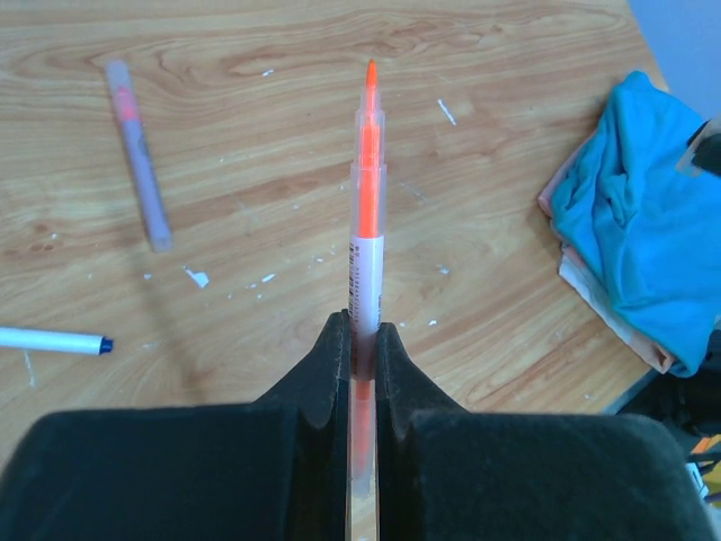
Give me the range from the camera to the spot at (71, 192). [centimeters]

24.6

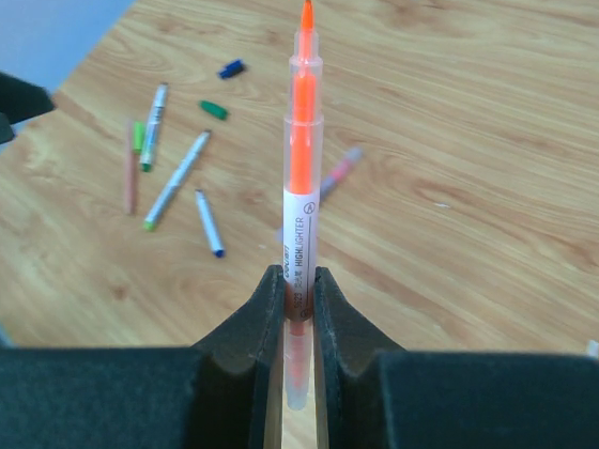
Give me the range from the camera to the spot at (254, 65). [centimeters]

50.8

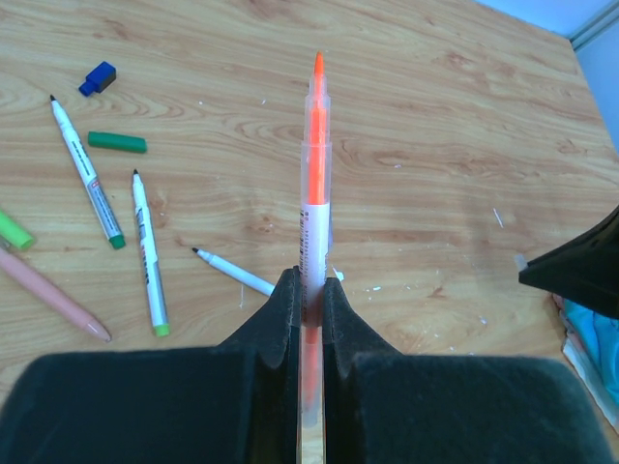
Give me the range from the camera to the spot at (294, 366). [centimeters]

6.4

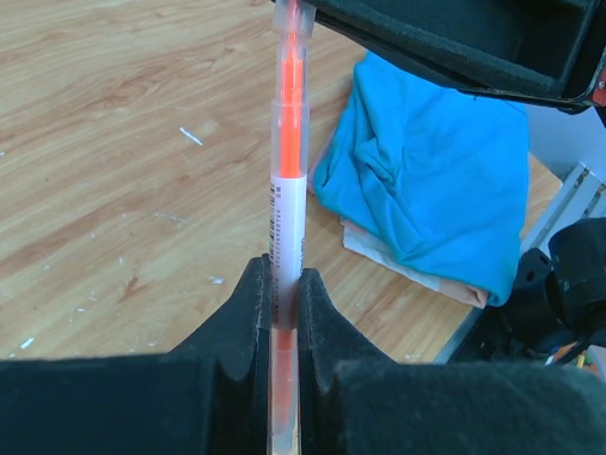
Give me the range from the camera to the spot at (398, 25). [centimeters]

11.1

